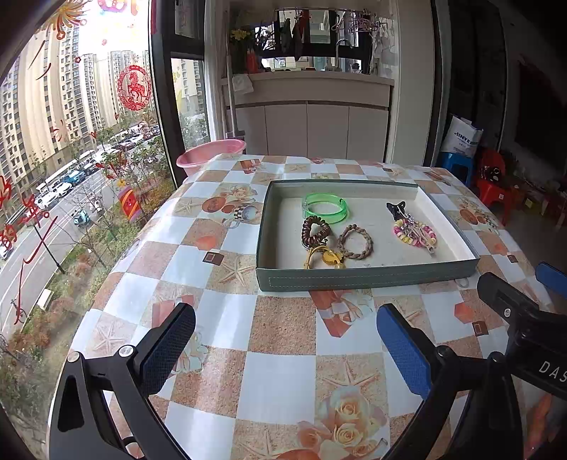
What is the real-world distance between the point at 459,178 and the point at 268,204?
182.2 cm

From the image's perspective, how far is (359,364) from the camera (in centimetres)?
16.6

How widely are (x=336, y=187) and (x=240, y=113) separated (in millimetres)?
1297

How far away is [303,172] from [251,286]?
332mm

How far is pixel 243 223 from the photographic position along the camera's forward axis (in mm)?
333

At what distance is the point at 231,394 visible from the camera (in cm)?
14.9

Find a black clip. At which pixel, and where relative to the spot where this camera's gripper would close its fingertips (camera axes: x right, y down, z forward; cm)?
(396, 209), offset (18.1, -8.8, 19.1)

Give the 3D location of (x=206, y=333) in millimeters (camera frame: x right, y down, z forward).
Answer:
(-80, 91, 195)

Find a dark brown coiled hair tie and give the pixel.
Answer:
[315,230]

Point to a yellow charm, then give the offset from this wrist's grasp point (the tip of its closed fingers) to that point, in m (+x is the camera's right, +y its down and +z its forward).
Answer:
(324, 257), offset (0.047, -0.016, 0.130)

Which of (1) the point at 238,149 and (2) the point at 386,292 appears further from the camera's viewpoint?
(1) the point at 238,149

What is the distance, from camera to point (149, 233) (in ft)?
0.996

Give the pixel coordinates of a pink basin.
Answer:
(211, 155)

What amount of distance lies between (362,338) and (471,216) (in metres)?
0.374

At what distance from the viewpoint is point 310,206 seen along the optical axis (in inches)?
14.22

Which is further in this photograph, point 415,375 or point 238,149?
point 238,149

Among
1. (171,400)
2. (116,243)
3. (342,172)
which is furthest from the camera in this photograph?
(116,243)

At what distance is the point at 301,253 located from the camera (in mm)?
278

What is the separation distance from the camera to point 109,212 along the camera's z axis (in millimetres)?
688

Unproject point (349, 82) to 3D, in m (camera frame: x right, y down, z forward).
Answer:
(0.413, -1.037, 1.103)

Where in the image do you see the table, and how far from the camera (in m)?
(283, 371), 0.167 m

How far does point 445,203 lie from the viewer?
0.371 metres

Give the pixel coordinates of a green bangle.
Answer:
(326, 209)
